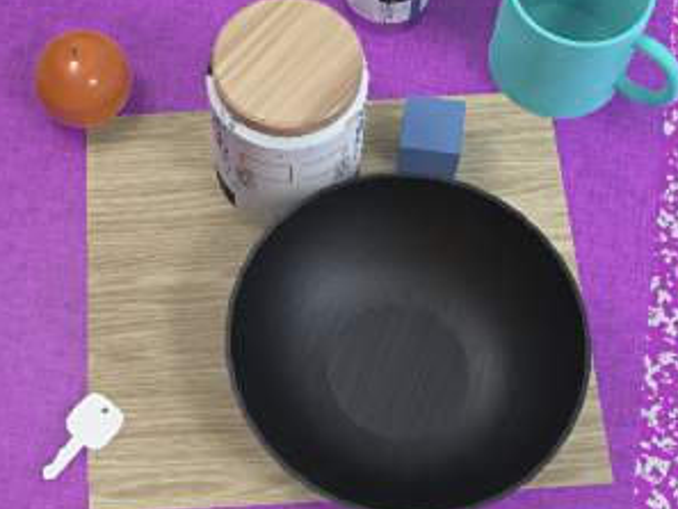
<question>distance from camera to the block at (432,135)? Say it as you would aloud.</question>
<answer>Eight hundred six millimetres</answer>
<question>distance from camera to the key at (87,430)? Say it as you would aloud.</question>
<answer>Seven hundred sixty-five millimetres</answer>
<question>distance from camera to the jar at (286,103)? Say it as you would aloud.</question>
<answer>Seven hundred three millimetres</answer>
